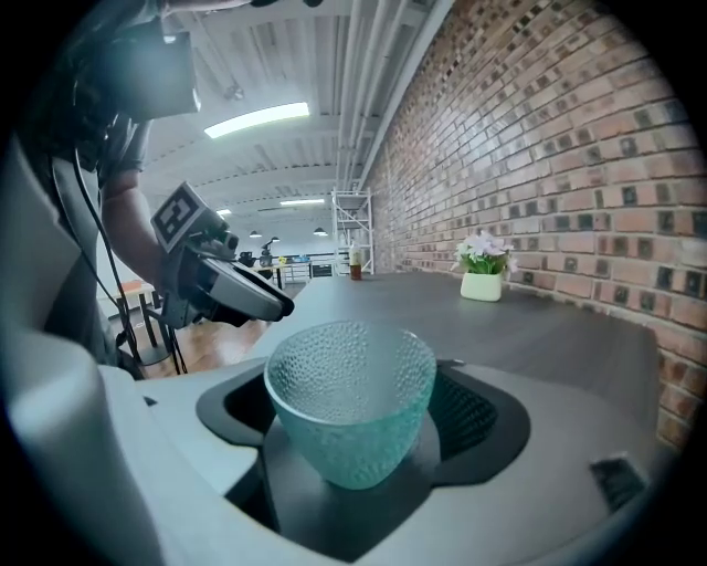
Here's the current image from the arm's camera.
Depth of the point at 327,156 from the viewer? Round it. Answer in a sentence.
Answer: From the lens, the point at 327,156 is about 2.9 m away.
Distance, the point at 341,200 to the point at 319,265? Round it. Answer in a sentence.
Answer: distance from the point at 341,200 to the point at 319,265 is roughly 2.3 m
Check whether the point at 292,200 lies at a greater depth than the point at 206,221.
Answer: Yes.
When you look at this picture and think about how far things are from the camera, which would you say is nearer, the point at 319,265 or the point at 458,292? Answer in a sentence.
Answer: Comparing the point at 319,265 with the point at 458,292, the nearer to the camera is the point at 458,292.
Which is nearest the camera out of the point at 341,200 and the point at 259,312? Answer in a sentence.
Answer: Of the point at 341,200 and the point at 259,312, the lower depth value goes to the point at 259,312.
